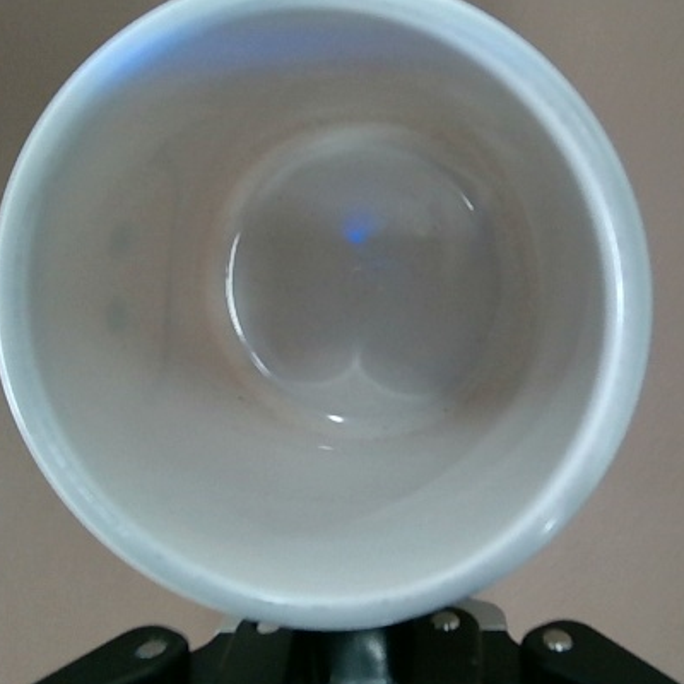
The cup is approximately 10.6 centimetres in width.
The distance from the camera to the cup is 18.2 centimetres.
